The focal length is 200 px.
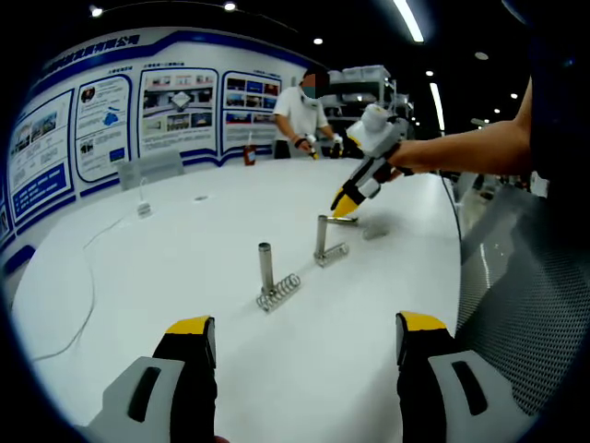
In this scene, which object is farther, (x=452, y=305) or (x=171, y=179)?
(x=171, y=179)

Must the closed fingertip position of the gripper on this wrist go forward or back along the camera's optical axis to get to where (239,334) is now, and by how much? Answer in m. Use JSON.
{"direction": "forward", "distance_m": 0.032}

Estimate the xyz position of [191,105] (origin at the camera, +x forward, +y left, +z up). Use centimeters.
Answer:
(159.7, 120.3, 133.3)

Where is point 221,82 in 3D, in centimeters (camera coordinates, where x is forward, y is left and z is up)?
(171.7, 93.9, 171.5)

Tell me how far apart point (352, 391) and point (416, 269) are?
0.190 m

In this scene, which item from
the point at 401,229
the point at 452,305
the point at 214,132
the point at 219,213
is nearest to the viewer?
the point at 452,305

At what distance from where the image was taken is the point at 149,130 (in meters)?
1.363

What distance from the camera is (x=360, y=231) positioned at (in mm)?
337

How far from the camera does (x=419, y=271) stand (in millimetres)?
229

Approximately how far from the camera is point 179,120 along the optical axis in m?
1.575

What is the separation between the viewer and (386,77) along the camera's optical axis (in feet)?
5.632

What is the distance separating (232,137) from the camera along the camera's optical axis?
7.143ft

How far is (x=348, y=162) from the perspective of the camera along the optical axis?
4.280 ft

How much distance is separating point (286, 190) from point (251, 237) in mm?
291

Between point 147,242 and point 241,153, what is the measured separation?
2379 mm

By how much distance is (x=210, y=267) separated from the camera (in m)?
0.231

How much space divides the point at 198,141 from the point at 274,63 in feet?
5.267

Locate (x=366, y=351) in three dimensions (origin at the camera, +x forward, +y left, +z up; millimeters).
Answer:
(134, -56, -105)

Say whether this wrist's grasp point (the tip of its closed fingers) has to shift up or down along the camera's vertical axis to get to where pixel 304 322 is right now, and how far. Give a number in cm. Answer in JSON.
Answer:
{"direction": "down", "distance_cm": 3.0}

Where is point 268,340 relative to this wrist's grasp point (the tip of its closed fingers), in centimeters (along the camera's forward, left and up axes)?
(3.0, 3.1, -3.8)

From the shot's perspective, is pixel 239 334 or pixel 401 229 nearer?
pixel 239 334

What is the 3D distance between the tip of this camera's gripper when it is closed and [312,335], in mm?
52

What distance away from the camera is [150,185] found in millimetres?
692

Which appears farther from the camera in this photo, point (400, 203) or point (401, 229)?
point (400, 203)

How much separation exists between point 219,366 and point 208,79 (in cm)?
251.8

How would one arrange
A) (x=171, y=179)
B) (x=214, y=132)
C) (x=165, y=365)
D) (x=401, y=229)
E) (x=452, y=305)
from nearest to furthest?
(x=165, y=365) → (x=452, y=305) → (x=401, y=229) → (x=171, y=179) → (x=214, y=132)

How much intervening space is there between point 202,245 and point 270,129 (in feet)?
8.900
